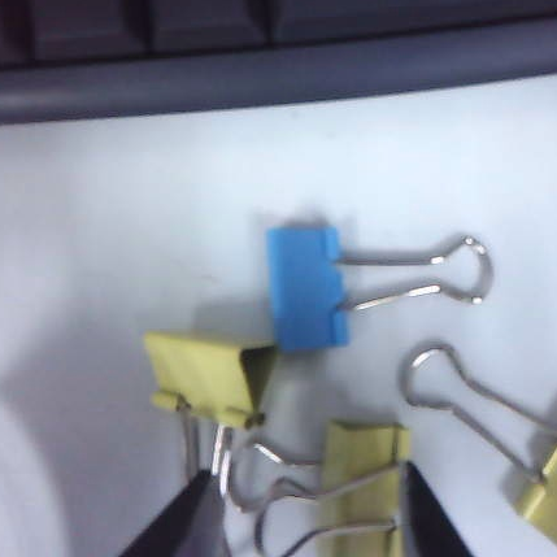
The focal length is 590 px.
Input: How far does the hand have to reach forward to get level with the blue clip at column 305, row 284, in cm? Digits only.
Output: 3.8
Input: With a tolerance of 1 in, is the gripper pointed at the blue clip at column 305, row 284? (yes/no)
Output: yes
